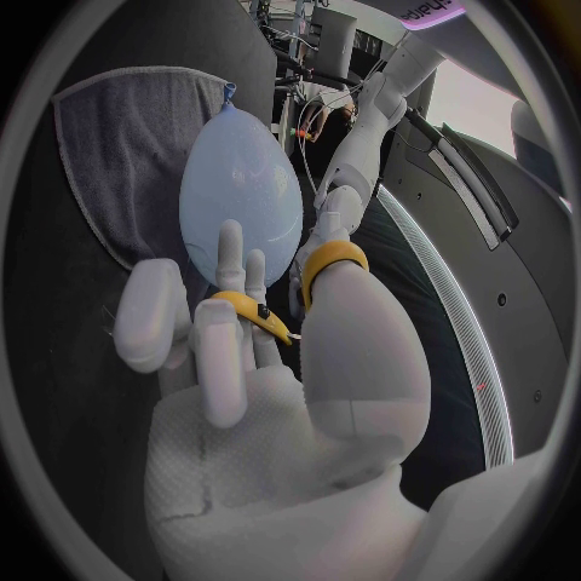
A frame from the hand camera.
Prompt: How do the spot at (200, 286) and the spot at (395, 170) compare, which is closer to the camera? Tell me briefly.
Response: The nearer one is the spot at (200, 286).

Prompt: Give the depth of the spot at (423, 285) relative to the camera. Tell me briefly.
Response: Maybe 1.28 meters.

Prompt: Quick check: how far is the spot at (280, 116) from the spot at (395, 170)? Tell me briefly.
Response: The distance is about 1.95 meters.

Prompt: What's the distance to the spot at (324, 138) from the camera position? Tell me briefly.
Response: Close to 2.28 meters.

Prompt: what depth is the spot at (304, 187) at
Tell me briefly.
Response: That's 2.10 meters.

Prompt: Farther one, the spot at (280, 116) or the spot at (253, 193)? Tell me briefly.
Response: The farther one is the spot at (280, 116).

